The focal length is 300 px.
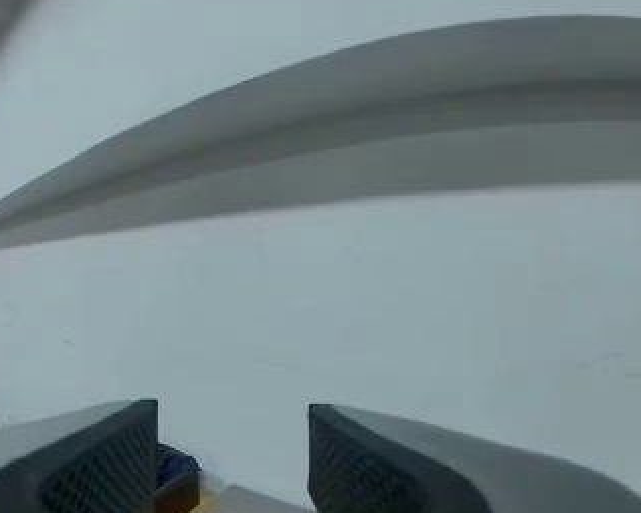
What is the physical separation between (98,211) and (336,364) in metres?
0.783

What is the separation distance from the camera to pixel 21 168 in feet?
2.162

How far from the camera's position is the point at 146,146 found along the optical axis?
566 millimetres

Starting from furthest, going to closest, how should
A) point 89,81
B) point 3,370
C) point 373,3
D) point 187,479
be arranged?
point 3,370
point 89,81
point 187,479
point 373,3

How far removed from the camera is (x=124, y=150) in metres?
0.563

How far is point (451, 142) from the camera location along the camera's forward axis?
19.01 inches

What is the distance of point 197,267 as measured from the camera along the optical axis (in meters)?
0.602

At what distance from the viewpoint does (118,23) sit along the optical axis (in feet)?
1.809

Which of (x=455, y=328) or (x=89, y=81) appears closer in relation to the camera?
(x=455, y=328)

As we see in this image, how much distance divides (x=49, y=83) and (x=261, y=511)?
1302mm

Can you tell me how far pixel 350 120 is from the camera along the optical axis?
0.533 m

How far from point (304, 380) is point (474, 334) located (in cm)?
28.0

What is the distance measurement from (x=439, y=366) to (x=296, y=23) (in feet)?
1.802

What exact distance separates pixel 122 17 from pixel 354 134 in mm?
674

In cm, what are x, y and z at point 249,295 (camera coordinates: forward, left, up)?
(56.0, 13.0, -7.5)

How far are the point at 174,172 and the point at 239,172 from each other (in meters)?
0.186

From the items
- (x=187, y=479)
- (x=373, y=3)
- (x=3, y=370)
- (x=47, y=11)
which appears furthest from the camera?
(x=3, y=370)

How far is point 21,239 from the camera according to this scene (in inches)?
36.20

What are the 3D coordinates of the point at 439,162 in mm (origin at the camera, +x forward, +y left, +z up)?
(486, -194, 147)

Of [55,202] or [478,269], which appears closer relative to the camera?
[478,269]

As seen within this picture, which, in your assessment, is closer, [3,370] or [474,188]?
[474,188]

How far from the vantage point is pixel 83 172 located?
0.639 m

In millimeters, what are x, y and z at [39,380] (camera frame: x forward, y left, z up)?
(789, 1030, -492)
